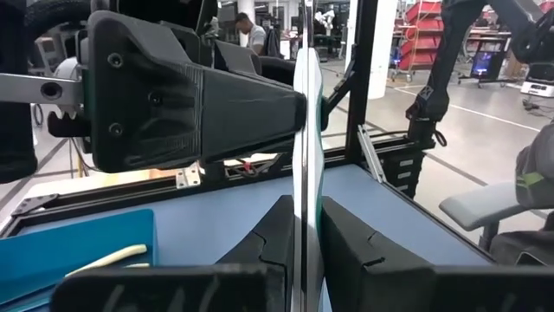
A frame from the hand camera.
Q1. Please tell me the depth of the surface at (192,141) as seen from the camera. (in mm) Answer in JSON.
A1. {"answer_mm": 98}

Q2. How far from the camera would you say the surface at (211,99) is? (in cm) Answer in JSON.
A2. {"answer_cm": 9.3}

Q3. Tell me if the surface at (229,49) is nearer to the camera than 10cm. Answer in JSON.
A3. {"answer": false}

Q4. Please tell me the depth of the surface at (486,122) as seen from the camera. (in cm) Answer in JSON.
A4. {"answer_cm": 354.3}

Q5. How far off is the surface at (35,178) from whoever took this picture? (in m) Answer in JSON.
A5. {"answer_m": 2.431}

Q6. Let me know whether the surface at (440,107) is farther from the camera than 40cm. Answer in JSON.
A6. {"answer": true}

